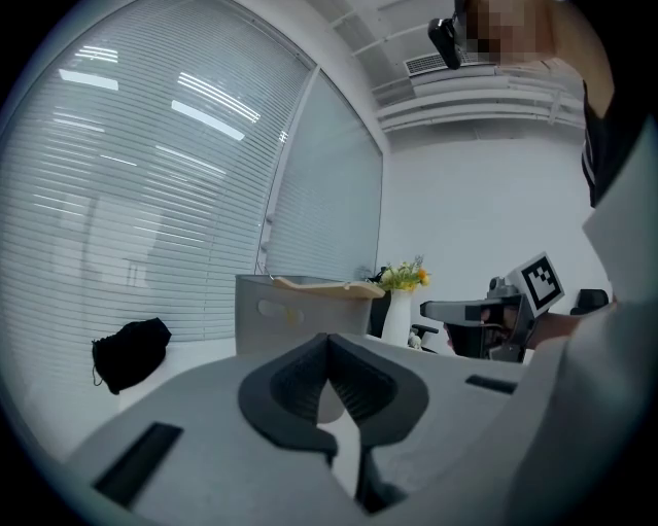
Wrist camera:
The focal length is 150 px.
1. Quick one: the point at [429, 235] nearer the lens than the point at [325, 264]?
Nope.
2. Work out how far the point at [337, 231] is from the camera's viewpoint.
Close to 91.2cm.
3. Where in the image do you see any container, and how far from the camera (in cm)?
[268, 315], 23.4cm
